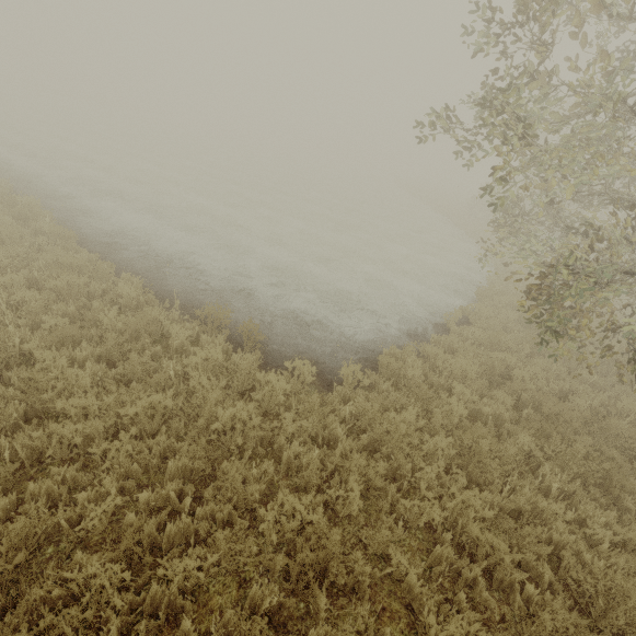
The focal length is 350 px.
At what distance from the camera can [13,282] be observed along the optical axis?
683 centimetres

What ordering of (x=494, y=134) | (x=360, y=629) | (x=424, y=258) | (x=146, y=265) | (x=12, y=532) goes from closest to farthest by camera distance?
(x=12, y=532) < (x=360, y=629) < (x=494, y=134) < (x=146, y=265) < (x=424, y=258)

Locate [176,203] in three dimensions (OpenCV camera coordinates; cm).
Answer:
(-648, -533, 1616)

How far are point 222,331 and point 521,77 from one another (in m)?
7.33

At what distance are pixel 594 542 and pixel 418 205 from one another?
3388cm

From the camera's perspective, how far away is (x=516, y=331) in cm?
997

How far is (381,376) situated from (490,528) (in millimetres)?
2886

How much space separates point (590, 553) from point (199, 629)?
4496 millimetres

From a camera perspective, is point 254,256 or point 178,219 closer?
point 254,256

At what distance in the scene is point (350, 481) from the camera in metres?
4.34

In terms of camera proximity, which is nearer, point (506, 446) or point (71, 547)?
point (71, 547)

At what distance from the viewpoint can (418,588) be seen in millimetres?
3687

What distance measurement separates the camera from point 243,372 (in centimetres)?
570

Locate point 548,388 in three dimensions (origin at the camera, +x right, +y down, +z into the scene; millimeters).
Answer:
(5201, 1559, 7777)

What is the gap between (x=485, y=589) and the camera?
4027mm

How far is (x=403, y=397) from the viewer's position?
6244mm

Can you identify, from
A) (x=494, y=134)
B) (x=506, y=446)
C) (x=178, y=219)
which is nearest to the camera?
(x=506, y=446)

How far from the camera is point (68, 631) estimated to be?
273cm

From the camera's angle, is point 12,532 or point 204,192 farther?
point 204,192

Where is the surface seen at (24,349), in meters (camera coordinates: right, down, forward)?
(-4.35, 0.46, 5.37)
